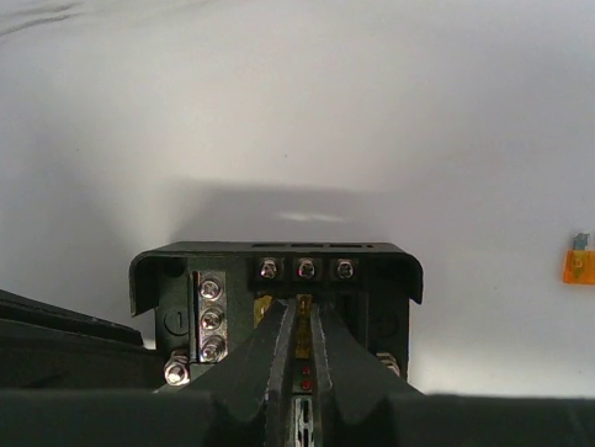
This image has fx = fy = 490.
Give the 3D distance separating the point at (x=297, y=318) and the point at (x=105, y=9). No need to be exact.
0.12 m
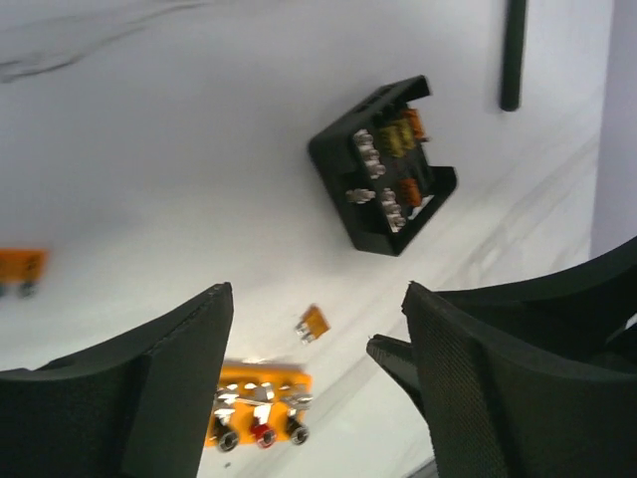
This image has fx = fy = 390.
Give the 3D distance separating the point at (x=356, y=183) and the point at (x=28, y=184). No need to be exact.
0.16 m
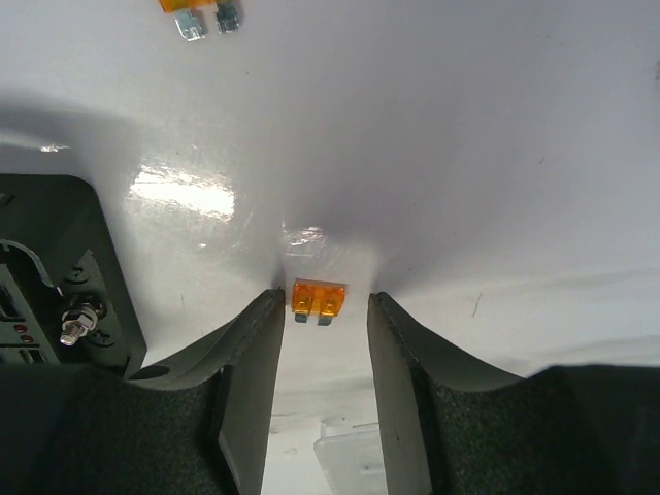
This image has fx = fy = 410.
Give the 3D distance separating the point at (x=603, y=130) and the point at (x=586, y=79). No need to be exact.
0.02 m
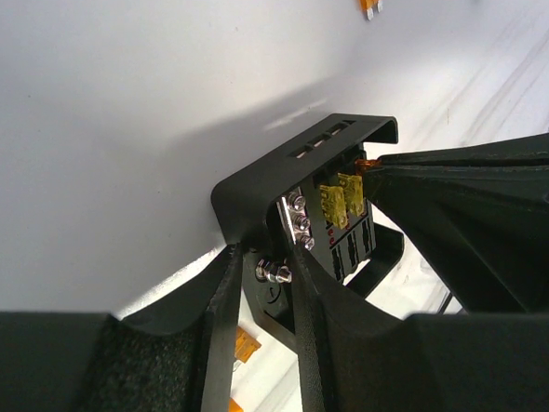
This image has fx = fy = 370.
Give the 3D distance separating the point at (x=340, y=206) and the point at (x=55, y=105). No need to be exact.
0.11 m
